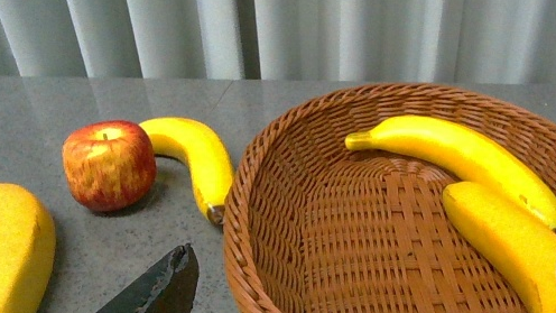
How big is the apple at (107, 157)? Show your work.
Physical span: about 7.0 cm
Opposite edges: (99, 123), (120, 208)
Span in the image = sqrt((120 - 99)^2 + (208 - 123)^2) = 88 px
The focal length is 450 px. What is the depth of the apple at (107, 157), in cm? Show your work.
Distance = focal length * physical span / span in the image = 450 * 7.0 / 88 = 35.8 cm
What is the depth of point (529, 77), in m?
0.638
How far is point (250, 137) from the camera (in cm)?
48.4
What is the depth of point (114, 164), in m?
0.340
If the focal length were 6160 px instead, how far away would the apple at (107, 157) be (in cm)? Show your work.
Distance = focal length * physical span / span in the image = 6160 * 7.0 / 88 = 490.0 cm
